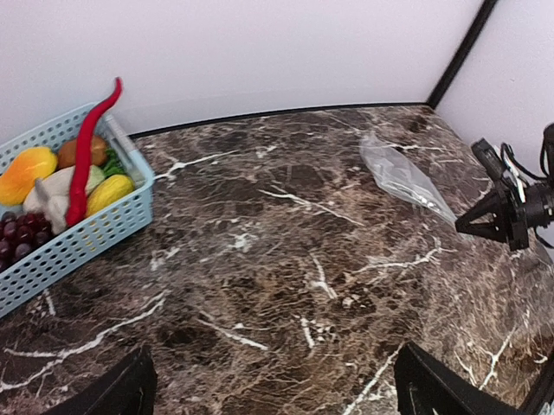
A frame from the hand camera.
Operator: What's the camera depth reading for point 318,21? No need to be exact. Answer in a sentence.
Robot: Looking through the camera, point 318,21 is about 18in away.
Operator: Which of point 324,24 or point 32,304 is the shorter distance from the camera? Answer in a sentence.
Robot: Depth-wise, of point 324,24 and point 32,304, the nearer is point 32,304.
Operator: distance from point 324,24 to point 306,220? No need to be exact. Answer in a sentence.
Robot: The segment joining point 324,24 and point 306,220 has a length of 14in.
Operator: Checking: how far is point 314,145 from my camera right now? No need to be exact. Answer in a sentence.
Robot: The estimated depth of point 314,145 from the camera is 21in.
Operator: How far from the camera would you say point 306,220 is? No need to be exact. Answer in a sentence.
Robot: Seen from the camera, point 306,220 lies at a depth of 17in.
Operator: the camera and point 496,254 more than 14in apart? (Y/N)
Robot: Y
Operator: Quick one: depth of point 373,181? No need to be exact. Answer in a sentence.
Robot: Point 373,181 appears at a camera distance of 20in.
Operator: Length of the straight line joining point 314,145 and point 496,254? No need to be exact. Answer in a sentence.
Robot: A string stretched from point 314,145 to point 496,254 would measure 17in.
